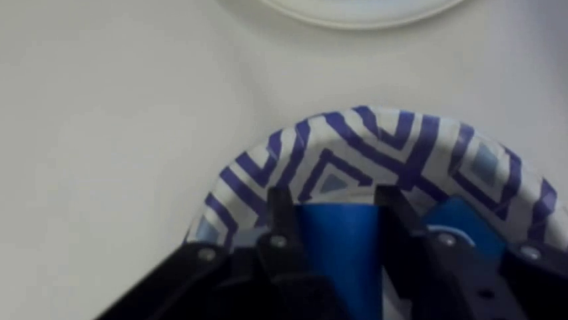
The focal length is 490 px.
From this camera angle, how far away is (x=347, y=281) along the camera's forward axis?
0.492 ft

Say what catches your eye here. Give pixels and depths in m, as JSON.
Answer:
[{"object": "blue-and-white patterned bowl", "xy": [372, 150], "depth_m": 0.194}, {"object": "white plate", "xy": [366, 14], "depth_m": 0.222}, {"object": "blue block", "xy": [344, 243], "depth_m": 0.152}]

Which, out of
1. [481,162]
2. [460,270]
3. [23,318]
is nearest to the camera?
[460,270]

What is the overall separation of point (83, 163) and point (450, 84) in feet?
0.571

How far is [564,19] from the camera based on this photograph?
0.229 metres

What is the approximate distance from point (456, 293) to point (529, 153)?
140mm

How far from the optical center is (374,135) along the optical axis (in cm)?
18.8

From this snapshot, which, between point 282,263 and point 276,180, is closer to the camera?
point 282,263

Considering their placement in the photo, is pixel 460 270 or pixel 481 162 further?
pixel 481 162

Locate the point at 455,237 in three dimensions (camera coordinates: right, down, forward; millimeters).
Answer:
(44, 20, 131)

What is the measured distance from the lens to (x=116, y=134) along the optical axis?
9.07 inches

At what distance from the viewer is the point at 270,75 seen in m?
0.232

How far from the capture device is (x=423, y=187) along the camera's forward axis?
20.2 centimetres

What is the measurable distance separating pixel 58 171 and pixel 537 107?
8.67 inches

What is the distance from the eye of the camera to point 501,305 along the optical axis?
98 mm

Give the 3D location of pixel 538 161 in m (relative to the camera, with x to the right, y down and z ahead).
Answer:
(0.107, 0.000, 0.218)

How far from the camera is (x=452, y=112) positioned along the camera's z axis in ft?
0.735
